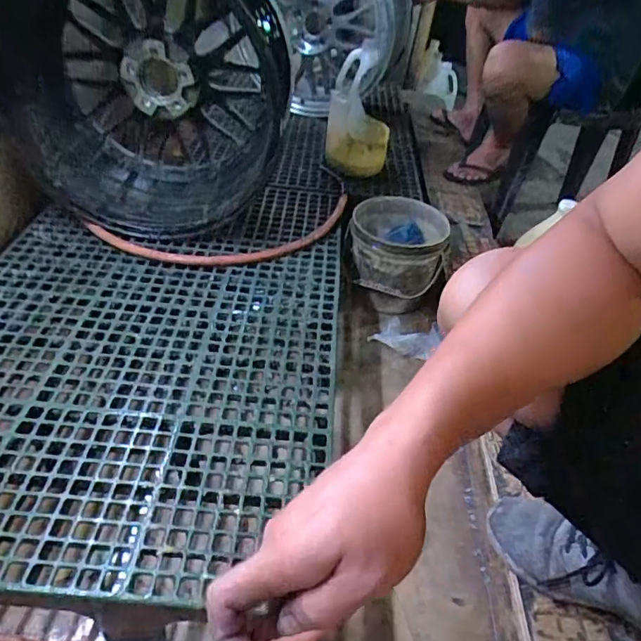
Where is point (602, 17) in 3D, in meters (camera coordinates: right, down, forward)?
(0.654, -0.703, 1.182)

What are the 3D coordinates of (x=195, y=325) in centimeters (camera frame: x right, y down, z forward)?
(-20.3, 0.9, 82.8)

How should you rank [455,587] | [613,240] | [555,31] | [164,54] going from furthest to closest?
[555,31], [164,54], [455,587], [613,240]

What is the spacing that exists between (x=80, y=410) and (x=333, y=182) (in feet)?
2.66

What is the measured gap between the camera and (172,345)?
79.4cm

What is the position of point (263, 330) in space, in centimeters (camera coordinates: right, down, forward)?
(-9.4, 1.7, 83.5)

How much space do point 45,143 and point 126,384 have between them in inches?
20.78

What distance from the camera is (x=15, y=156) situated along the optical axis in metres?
0.90

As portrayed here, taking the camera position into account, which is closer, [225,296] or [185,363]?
[185,363]

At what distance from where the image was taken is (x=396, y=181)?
53.36 inches

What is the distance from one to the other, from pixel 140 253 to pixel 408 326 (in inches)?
21.86

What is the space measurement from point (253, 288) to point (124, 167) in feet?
1.32

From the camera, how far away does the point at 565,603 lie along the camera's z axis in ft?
2.01

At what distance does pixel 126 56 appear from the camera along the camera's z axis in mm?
952

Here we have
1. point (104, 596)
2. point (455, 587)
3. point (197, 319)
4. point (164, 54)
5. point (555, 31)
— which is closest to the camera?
point (104, 596)

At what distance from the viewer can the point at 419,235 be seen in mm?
1122

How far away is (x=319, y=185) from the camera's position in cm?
124.4

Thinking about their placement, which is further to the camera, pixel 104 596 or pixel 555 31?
pixel 555 31

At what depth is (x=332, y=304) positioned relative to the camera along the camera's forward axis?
90.3 centimetres

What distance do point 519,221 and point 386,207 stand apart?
36.09 inches

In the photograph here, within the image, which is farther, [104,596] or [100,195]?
[100,195]

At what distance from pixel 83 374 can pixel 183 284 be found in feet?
0.81

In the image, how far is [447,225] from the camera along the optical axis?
3.697ft
